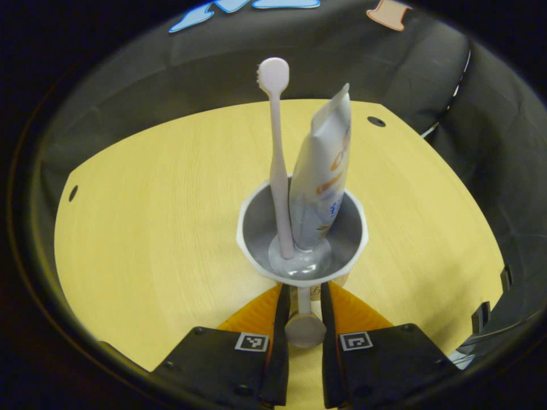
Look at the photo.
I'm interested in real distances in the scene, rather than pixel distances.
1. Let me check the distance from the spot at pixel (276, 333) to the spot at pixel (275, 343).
Roughly 0.4 in.
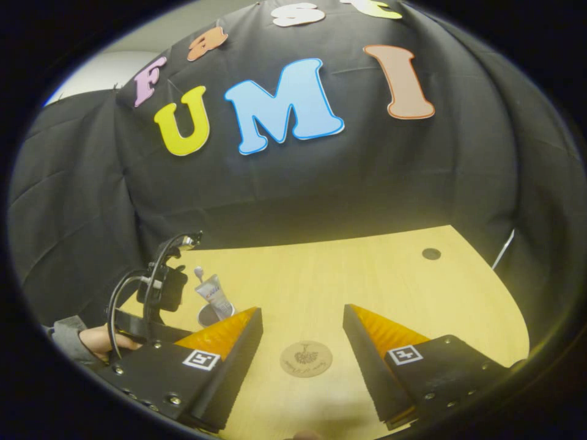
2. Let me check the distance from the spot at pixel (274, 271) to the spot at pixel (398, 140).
Roughly 21.7 in.
